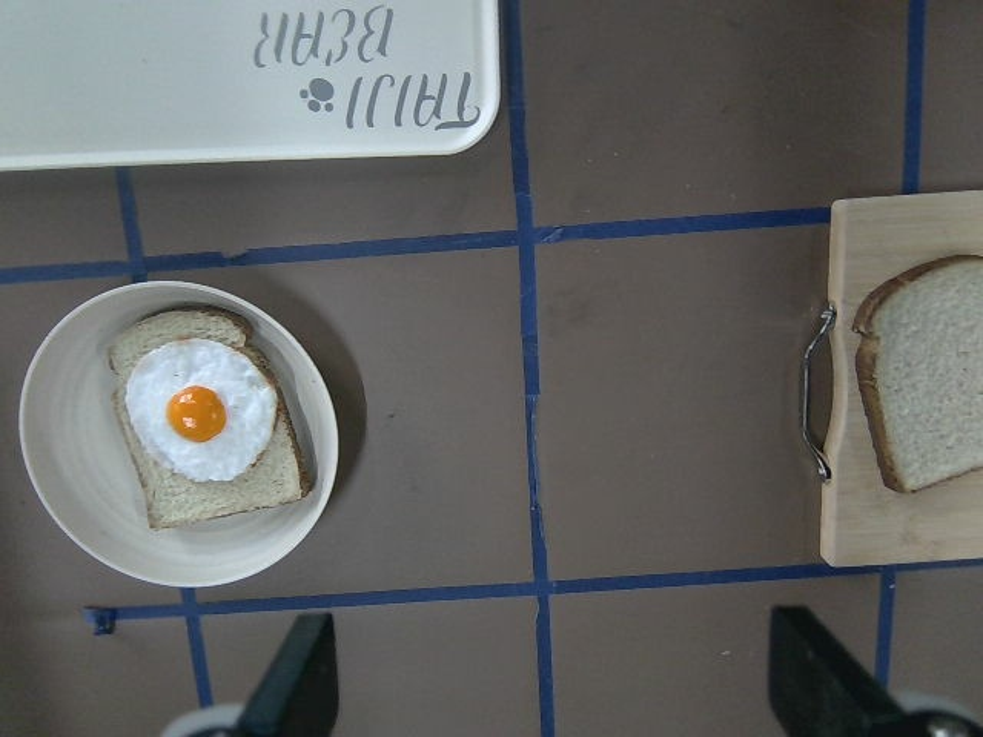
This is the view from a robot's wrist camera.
Q1. how far till the fingertips are even with the cutting board at column 882, row 237
A1. 0.283 m

Q2. How far must you still advance to be level with the tray at column 111, row 83?
A2. 0.285 m

Q3. For alignment with the tray at column 111, row 83, what lateral step should the arm take?
A3. Left by 0.241 m

